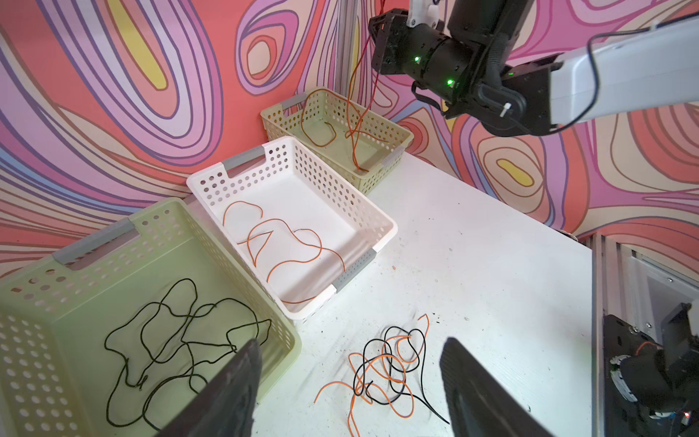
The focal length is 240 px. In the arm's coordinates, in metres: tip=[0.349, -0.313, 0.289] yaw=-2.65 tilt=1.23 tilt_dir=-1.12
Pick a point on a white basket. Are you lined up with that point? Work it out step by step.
White basket: pixel (302, 193)
Going straight down, the gripper lands at: (322, 428)
Error right in the picture ~ -0.070 m
Error up in the picture ~ 0.357 m
Picture right, in the arm's axes = (cos(yaw), sin(yaw)) = (cos(-2.65), sin(-2.65)) = (-0.882, -0.472)
Picture up, in the arm's axes = (-sin(yaw), cos(yaw)) = (0.472, -0.882)
Move = error right * picture right + error up * picture up = -0.070 * (-0.882, -0.472) + 0.357 * (0.472, -0.882) = (0.230, -0.282) m
New position = tip + move = (0.349, -0.313) + (0.230, -0.282) = (0.579, -0.595) m
Distance to move = sqrt(0.230**2 + (-0.282)**2) = 0.364 m
Lined up (within 0.02 m)? 0.364 >= 0.02, so no
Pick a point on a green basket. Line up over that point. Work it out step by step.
Green basket: pixel (78, 293)
Going straight down, the gripper lands at: (322, 428)
Error right in the picture ~ -0.339 m
Error up in the picture ~ 0.129 m
Picture right, in the arm's axes = (cos(yaw), sin(yaw)) = (cos(-2.65), sin(-2.65)) = (-0.882, -0.472)
Picture up, in the arm's axes = (-sin(yaw), cos(yaw)) = (0.472, -0.882)
Move = error right * picture right + error up * picture up = -0.339 * (-0.882, -0.472) + 0.129 * (0.472, -0.882) = (0.360, 0.046) m
New position = tip + move = (0.349, -0.313) + (0.360, 0.046) = (0.709, -0.267) m
Distance to move = sqrt(0.360**2 + 0.046**2) = 0.363 m
Lined up already (within 0.02 m)? 0.363 >= 0.02, so no
